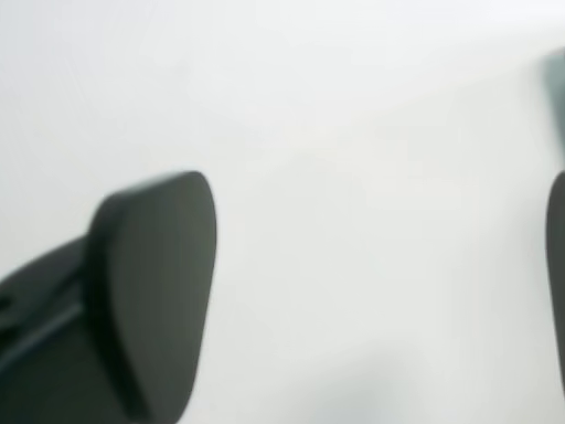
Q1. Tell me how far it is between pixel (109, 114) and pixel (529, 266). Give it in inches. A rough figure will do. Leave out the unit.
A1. 7

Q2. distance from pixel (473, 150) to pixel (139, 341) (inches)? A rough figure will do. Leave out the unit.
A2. 6

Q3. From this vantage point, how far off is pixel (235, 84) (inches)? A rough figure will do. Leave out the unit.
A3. 10

